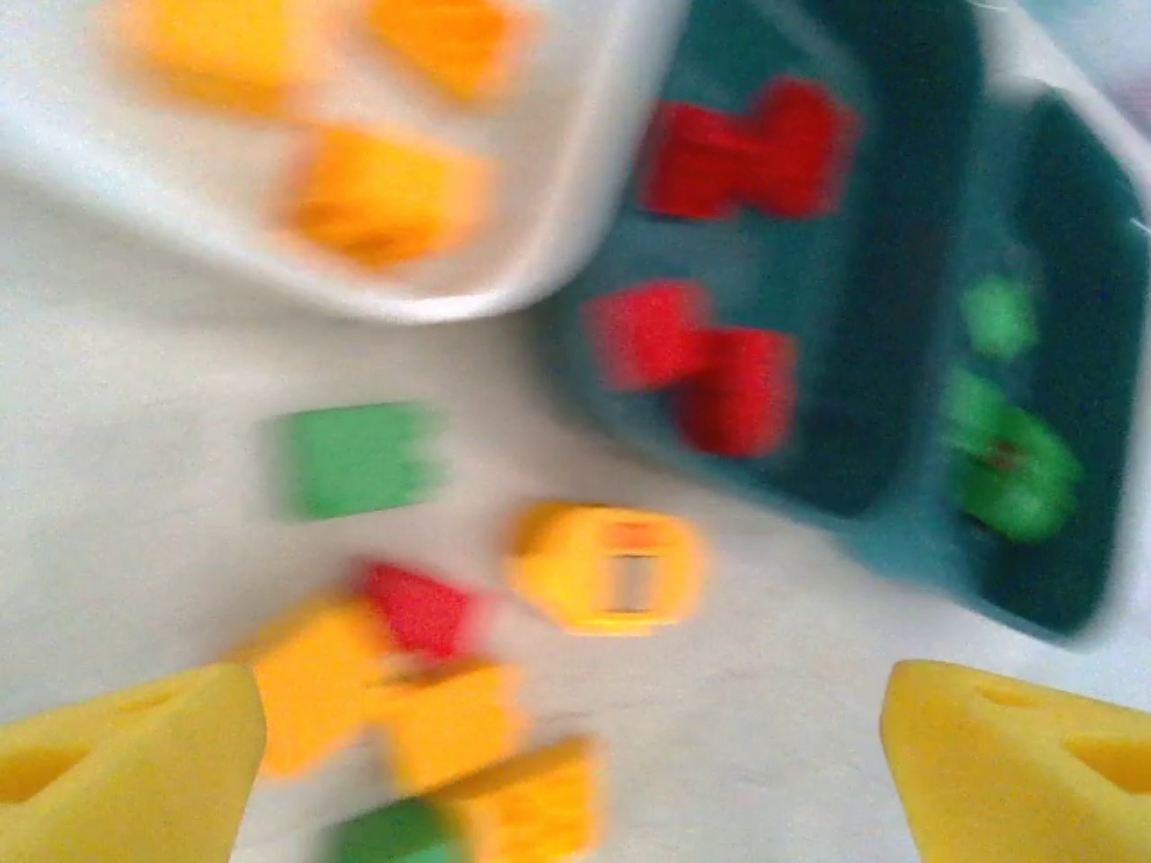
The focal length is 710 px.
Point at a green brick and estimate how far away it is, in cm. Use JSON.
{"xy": [356, 459], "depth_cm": 20.6}
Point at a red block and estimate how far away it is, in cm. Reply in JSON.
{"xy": [644, 324], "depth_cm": 23.5}
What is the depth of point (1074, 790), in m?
0.060
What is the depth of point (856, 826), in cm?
33.8
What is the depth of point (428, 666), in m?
0.222
